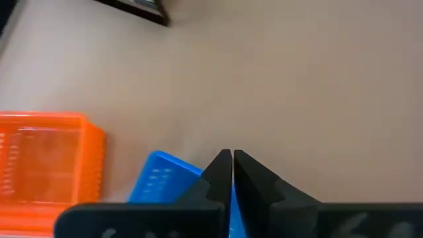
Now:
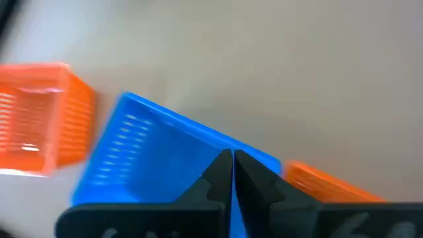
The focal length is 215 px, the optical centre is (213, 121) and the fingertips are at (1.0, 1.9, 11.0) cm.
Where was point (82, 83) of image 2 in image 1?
[98, 130]
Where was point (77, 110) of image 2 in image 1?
[94, 154]
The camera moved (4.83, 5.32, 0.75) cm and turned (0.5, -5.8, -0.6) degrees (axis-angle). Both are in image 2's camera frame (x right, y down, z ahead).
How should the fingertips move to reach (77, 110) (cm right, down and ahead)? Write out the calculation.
Match in image 1: (94, 154)
Lens distortion: small
Without the rotation = (94, 154) rotated by (-0.5, 5.8, 0.6) degrees = (121, 153)
Disparity in x = 121 − 77 = 44 px
Pixels from centre = 121 − 213 = -92 px
Depth = (focal length × move right − pixels from centre × move ahead) ÷ disparity = (215 × 4.83 − (-92) × 0.75) ÷ 44 = (1038.45 − (-69)) ÷ 44 = 1107.45 ÷ 44 = 25.2 cm
Right of the camera ≈ -16.1 cm
Down from the camera ≈ -1.3 cm
From the fingertips = (right, down, depth) − fingertips = (-16.1, -1.3, 25.2) − (1.0, 1.9, 11.0) = (-17.1, -3.2, 14.2) cm
Is that point where the fingertips would close? no
